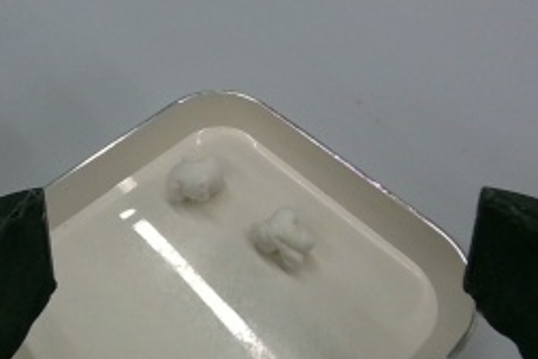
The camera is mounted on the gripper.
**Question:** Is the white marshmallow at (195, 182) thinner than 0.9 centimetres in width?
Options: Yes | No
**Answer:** No

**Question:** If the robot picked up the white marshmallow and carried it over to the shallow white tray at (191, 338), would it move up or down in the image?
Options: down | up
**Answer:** down

